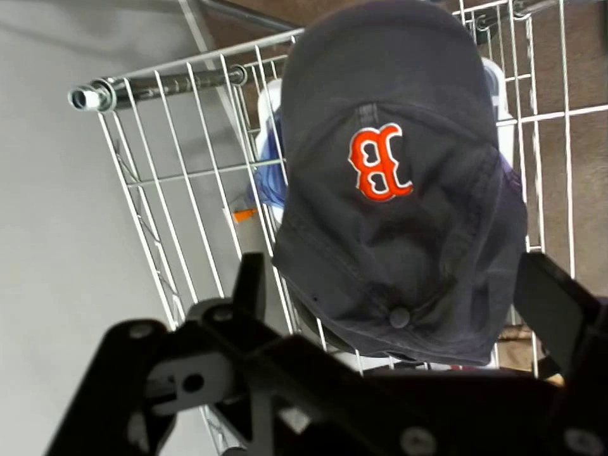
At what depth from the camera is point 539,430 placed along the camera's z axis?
0.261ft

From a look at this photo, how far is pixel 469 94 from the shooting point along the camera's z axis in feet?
0.930

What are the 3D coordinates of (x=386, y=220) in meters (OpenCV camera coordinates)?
(0.053, -0.005, 0.301)

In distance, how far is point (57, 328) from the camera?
26.23 inches

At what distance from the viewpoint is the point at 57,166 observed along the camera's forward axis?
729 millimetres

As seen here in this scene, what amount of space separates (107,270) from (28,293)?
141mm

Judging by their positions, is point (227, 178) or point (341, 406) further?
point (227, 178)

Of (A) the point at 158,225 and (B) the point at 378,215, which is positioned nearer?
(B) the point at 378,215

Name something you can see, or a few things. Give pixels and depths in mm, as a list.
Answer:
- dark cap [405,215]: 297 mm

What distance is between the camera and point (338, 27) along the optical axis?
32.4 cm

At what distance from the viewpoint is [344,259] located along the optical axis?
0.312 meters

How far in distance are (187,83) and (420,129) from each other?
23.3 centimetres

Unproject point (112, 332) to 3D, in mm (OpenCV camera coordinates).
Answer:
(-44, 24, 108)

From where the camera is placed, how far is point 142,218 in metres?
0.445

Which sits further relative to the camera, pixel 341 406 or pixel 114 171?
pixel 114 171

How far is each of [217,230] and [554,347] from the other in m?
0.993

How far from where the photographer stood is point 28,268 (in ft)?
2.127

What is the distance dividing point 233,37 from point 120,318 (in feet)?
2.720
